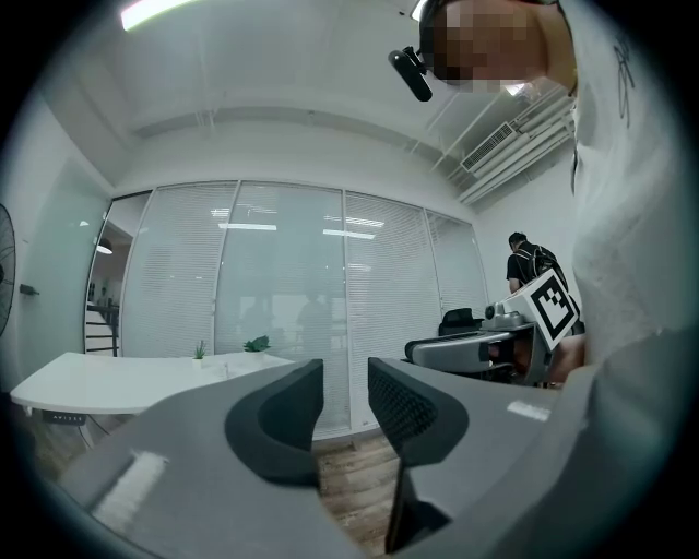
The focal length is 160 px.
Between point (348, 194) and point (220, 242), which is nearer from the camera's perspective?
point (220, 242)

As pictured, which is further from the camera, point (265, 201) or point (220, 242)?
point (265, 201)

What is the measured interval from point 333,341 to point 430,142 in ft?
9.079

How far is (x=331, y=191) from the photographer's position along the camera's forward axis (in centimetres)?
155.5

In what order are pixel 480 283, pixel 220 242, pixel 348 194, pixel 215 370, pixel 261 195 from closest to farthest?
pixel 215 370, pixel 220 242, pixel 261 195, pixel 348 194, pixel 480 283

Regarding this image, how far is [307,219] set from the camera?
141.5cm

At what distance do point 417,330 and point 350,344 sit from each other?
0.688 meters

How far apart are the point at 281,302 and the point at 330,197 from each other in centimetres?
110.5

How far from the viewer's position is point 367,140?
190.9cm

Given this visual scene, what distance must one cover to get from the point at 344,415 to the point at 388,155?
300.8cm

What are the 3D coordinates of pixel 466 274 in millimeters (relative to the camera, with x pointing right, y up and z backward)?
(1534, 47, -1886)

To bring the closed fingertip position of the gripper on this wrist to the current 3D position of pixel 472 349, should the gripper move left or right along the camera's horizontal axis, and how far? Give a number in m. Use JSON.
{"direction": "right", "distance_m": 0.099}

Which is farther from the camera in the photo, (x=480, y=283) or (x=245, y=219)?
(x=480, y=283)

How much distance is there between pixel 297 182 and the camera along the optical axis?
144.3 centimetres

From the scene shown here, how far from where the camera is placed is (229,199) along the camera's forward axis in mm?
1251

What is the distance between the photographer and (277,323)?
1164 mm

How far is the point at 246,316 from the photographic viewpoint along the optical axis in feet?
3.638

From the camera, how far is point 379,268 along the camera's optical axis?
1.510 meters

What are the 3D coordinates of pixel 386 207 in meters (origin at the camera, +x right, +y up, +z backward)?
(0.404, 0.772, -1.706)

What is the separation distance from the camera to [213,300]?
104.5cm

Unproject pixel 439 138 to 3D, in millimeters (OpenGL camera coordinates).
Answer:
(1255, 1953, -1706)

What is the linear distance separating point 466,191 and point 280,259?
111.35 inches

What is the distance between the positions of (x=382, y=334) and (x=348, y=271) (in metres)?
0.626

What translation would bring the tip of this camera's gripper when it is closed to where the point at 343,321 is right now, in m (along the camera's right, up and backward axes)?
(-0.055, -0.298, -1.196)

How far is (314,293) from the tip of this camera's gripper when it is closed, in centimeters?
121.8

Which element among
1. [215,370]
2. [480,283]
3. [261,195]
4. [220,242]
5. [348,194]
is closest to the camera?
[215,370]

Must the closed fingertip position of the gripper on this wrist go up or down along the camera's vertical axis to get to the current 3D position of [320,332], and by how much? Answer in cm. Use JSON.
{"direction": "down", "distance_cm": 37.0}
